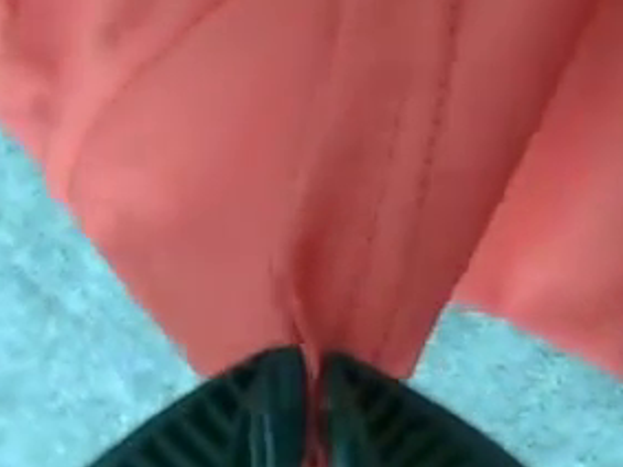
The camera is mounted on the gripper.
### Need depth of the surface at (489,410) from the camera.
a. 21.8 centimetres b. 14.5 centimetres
a

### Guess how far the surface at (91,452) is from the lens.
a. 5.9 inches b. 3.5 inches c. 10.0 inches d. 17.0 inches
c

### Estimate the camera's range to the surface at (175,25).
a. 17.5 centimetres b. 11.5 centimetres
a

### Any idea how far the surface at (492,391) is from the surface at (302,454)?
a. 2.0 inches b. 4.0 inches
b

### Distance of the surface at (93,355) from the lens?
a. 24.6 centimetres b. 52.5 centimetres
a

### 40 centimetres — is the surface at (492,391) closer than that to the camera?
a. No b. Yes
b

